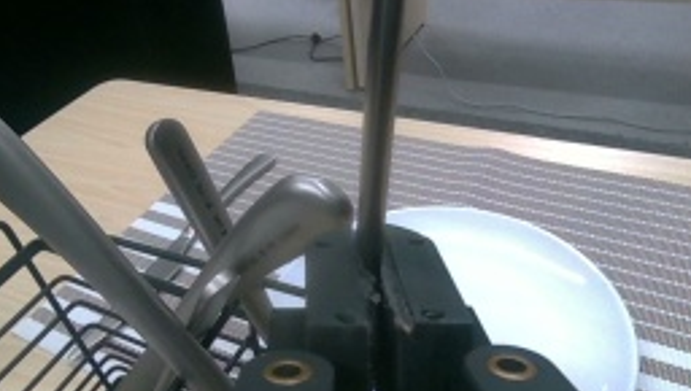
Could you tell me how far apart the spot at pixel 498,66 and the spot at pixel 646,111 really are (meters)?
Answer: Somewhere around 0.478 meters.
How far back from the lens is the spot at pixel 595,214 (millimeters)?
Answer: It's roughly 411 millimeters from the lens.
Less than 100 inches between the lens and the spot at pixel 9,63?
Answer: yes
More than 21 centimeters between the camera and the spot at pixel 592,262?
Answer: yes
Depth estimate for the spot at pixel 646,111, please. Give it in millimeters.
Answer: Its depth is about 1690 millimeters.
